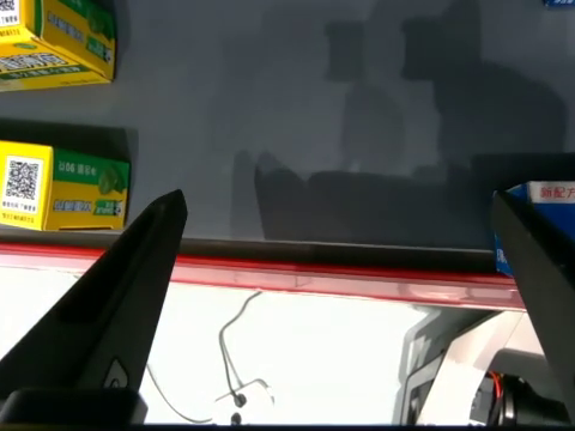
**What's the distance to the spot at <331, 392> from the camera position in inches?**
40.9

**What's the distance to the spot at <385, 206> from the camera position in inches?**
6.5

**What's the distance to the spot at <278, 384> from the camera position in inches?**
42.4

